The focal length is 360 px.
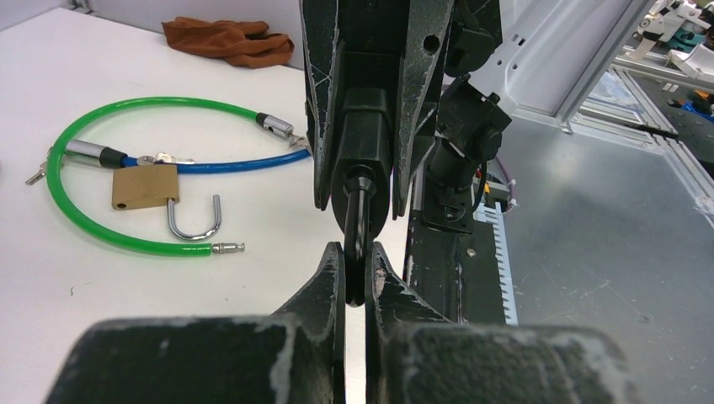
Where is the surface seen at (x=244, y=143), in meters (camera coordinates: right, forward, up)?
(-0.168, 0.515, 0.085)

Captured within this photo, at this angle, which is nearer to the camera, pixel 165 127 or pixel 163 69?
pixel 165 127

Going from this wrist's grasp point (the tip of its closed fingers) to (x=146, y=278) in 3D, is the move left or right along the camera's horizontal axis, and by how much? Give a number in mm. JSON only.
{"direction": "left", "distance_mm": 211}

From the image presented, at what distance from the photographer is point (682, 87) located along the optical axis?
1056mm

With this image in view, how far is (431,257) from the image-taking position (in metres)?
0.440

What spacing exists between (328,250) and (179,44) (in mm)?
682

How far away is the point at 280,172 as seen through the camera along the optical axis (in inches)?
19.33

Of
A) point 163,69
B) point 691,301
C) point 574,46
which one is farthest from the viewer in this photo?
point 574,46

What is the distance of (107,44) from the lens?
2.045ft

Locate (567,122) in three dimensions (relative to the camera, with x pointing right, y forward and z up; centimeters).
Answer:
(42.3, 74.5, 16.7)

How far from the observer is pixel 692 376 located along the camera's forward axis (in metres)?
0.397

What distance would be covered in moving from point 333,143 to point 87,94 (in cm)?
53.9

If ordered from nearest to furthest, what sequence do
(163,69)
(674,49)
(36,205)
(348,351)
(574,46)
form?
(348,351), (36,205), (163,69), (574,46), (674,49)

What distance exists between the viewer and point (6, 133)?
0.444m

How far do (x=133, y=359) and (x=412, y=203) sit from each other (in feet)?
1.562

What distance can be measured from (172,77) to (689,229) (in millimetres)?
876

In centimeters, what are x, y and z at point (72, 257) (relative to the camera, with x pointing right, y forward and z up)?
(-28.5, 35.4, -5.4)

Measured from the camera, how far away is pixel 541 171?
24.08 inches

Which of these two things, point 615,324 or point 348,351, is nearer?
point 348,351

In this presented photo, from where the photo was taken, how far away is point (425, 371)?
3.1 cm

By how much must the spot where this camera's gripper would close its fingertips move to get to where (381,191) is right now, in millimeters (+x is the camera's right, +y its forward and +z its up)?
(10, 10, 24)

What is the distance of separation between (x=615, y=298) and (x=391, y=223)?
296 mm

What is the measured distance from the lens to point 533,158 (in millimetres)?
634

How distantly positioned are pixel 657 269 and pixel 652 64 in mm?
893

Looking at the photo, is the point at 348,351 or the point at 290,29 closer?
the point at 348,351

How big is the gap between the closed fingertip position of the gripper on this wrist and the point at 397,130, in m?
0.058

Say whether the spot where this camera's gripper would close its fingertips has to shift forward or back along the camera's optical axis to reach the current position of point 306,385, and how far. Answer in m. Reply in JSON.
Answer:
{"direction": "back", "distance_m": 0.108}
